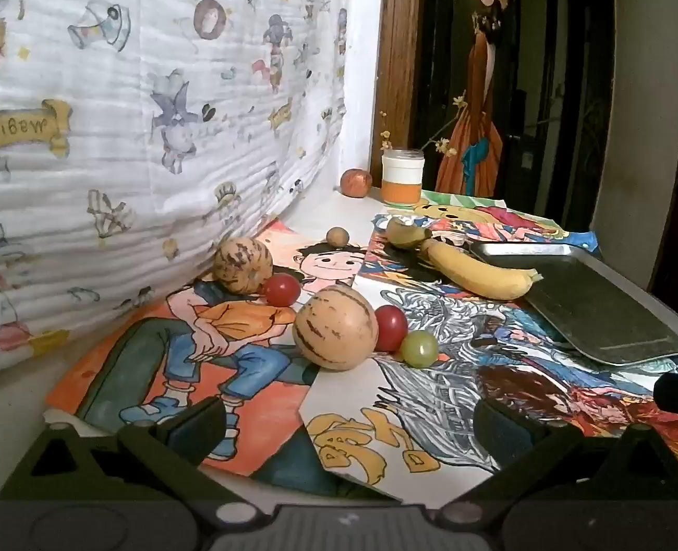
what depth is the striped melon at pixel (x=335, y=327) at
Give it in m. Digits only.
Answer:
0.226
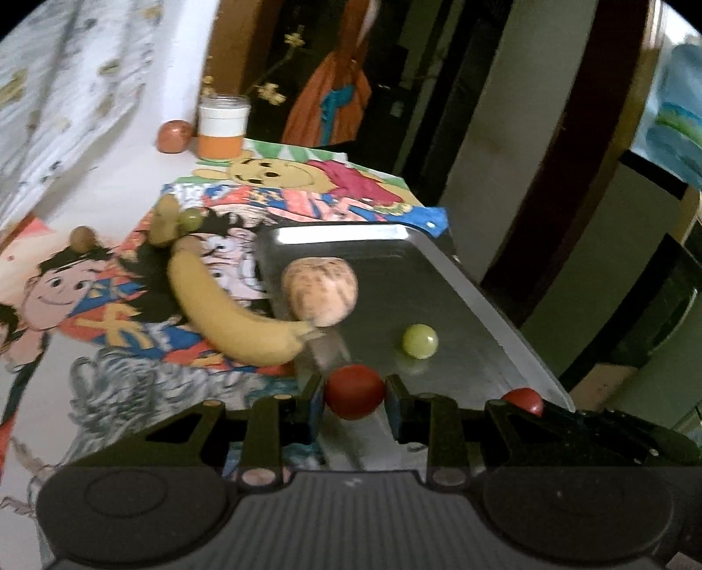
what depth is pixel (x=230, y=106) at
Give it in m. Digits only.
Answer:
0.416
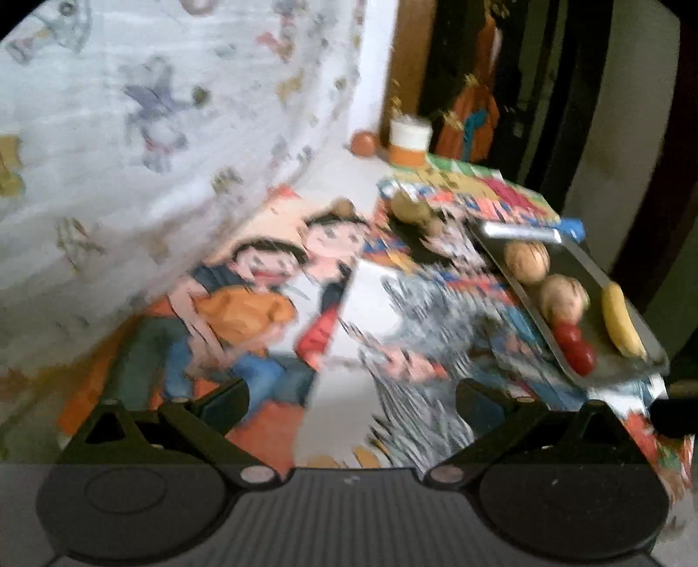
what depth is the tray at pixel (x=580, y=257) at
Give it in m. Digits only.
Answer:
0.409
